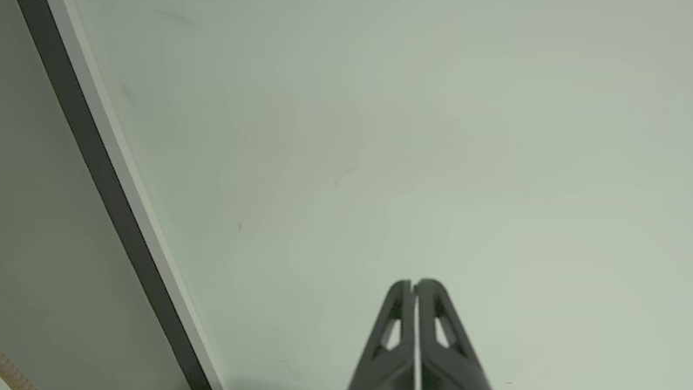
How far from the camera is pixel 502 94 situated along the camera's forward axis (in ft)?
1.722

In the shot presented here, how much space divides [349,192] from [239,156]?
158 millimetres

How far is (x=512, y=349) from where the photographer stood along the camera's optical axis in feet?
2.139

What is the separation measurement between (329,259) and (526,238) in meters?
0.296

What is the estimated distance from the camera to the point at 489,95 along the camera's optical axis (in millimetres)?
528

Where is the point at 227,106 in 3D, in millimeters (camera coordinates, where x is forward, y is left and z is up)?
(598, 151, 112)

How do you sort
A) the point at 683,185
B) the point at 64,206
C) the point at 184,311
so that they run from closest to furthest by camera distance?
the point at 683,185 < the point at 64,206 < the point at 184,311

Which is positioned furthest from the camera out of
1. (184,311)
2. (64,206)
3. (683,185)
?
(184,311)

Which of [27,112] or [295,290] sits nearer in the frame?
[27,112]

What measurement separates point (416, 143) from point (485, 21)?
6.36 inches

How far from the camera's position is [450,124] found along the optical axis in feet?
1.803

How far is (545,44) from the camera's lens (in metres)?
0.498

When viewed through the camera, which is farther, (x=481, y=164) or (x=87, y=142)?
(x=87, y=142)

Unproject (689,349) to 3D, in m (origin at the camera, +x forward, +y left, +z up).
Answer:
(0.591, -0.557, -0.245)

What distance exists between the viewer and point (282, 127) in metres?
0.595

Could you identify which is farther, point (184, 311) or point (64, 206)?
point (184, 311)

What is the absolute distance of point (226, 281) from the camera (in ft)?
2.320

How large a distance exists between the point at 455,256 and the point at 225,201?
0.345m

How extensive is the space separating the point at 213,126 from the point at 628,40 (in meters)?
0.526

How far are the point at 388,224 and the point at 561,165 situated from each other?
0.815ft

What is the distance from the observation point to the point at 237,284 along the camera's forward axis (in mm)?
706

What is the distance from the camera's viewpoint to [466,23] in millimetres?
507

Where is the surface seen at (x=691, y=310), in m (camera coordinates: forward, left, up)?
(0.569, -0.530, -0.171)
